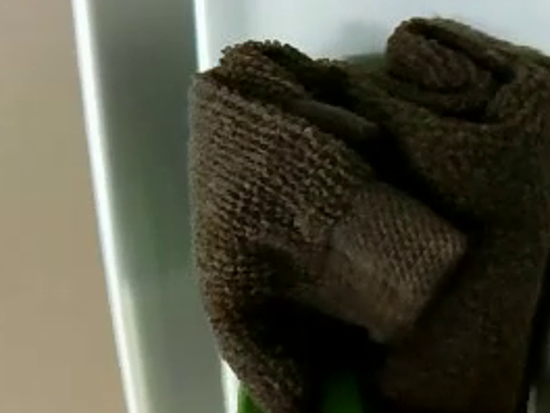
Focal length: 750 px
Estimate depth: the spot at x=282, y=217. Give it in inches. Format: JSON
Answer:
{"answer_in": 5}
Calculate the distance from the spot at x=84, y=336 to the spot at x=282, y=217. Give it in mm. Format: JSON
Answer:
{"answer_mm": 199}
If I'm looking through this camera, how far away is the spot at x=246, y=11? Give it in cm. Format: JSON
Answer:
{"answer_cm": 17}
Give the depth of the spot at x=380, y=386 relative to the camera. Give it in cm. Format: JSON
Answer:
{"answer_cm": 13}
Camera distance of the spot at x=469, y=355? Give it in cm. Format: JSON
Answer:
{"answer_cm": 12}
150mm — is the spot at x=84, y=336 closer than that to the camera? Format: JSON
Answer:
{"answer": false}
